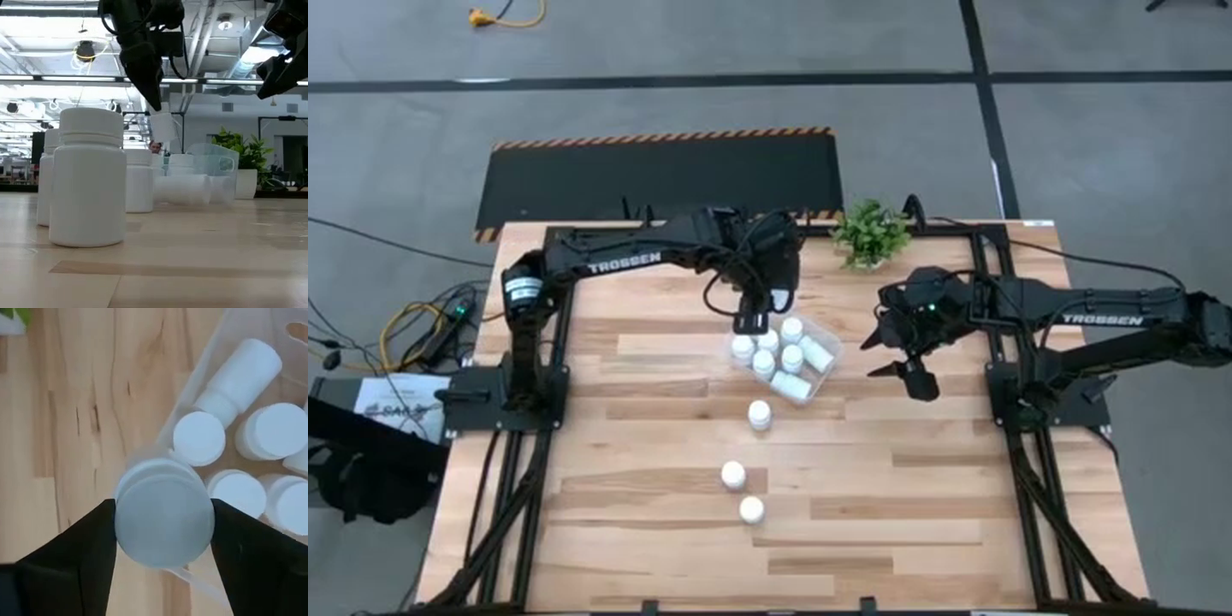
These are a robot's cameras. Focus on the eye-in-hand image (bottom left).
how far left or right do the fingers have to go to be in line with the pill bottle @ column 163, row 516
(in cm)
0.2 cm to the left
